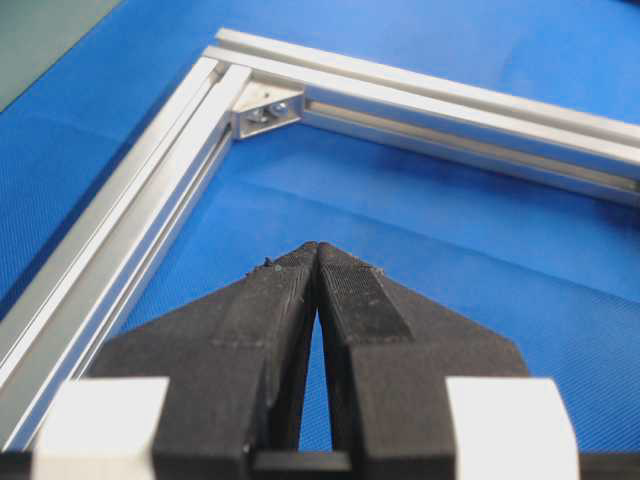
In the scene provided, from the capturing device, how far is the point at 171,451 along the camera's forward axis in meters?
0.060

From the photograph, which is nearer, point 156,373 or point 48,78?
point 156,373

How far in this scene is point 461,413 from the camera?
64 millimetres

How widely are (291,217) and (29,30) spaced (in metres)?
0.215

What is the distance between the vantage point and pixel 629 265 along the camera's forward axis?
0.290m

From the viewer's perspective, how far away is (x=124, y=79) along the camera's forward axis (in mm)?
357

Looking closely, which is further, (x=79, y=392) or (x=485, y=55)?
(x=485, y=55)

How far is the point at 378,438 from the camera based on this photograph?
6.2 cm

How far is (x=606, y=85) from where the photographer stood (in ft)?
1.247

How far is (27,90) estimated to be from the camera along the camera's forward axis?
347 millimetres

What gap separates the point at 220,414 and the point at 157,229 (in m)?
0.206

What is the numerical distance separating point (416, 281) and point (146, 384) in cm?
21.8

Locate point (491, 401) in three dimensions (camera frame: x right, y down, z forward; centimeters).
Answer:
(1.9, 1.7, 6.6)

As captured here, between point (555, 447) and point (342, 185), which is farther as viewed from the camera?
point (342, 185)

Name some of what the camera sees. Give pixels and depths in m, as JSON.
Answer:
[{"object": "corner bracket", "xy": [268, 109], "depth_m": 0.321}]

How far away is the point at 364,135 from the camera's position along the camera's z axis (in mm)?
331

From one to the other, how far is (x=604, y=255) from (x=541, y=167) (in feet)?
0.170

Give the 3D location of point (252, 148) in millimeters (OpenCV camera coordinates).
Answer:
(-29, -45, 325)
